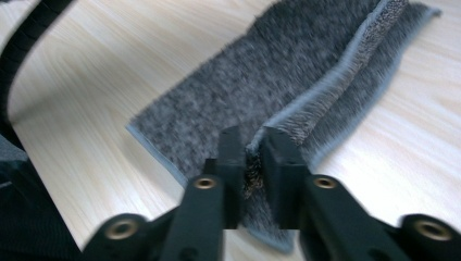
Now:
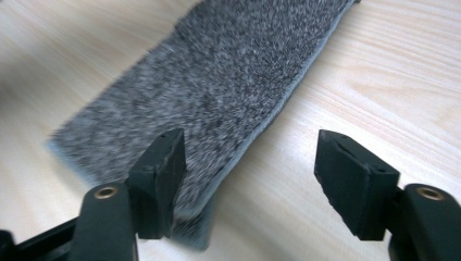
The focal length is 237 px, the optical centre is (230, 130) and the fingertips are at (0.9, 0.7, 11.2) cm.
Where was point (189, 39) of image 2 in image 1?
[267, 38]
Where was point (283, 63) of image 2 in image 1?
[363, 70]
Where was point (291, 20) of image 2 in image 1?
[369, 27]
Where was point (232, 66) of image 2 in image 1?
[312, 69]
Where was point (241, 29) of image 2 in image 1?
[320, 33]
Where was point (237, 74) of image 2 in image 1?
[318, 77]
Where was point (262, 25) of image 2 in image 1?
[341, 30]
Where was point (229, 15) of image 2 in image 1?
[308, 18]
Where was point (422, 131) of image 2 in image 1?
out of view
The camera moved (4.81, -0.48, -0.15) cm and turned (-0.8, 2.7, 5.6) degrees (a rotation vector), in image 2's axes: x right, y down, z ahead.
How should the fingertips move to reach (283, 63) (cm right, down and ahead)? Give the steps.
Match in image 1: (363, 70)
Lens distortion: small
Corrected for the turn = (363, 70) rotated by (0.8, -2.7, -5.6) degrees = (343, 56)
Shift in x = 343 - 283 = 60 px
Pixels from centre = 343 - 230 = 113 px
Depth = (focal length * move right - pixels from centre * move ahead) / shift = (237 * 4.81 - 113 * (-0.15)) / 60 = (1139.97 - (-16.95)) / 60 = 1156.92 / 60 = 19.3 cm
Right of the camera = (x - centre x) * depth / focal length = (283 - 230) * 19.3 / 237 = 4.3 cm
Down from the camera = (y - centre y) * depth / focal length = (63 - 130) * 19.3 / 237 = -5.5 cm
From the fingertips = (right, down, depth) - fingertips = (4.3, -5.5, 19.3) - (0.9, 0.7, 11.2) = (3.4, -6.2, 8.1) cm
Between the fingers? no
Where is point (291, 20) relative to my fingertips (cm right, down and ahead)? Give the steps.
Match in image 1: (369, 27)
Lens distortion: small
Corrected for the turn = (369, 27) rotated by (0.8, -2.7, -5.6) degrees = (345, 13)
Shift in x = 345 - 291 = 54 px
Pixels from centre = 345 - 230 = 115 px
Depth = (focal length * move right - pixels from centre * move ahead) / shift = (237 * 4.81 - 115 * (-0.15)) / 54 = (1139.97 - (-17.25)) / 54 = 1157.22 / 54 = 21.4 cm
Right of the camera = (x - centre x) * depth / focal length = (291 - 230) * 21.4 / 237 = 5.5 cm
Down from the camera = (y - centre y) * depth / focal length = (20 - 130) * 21.4 / 237 = -9.9 cm
From the fingertips = (right, down, depth) - fingertips = (5.5, -9.9, 21.4) - (0.9, 0.7, 11.2) = (4.6, -10.6, 10.2) cm
Between the fingers? no
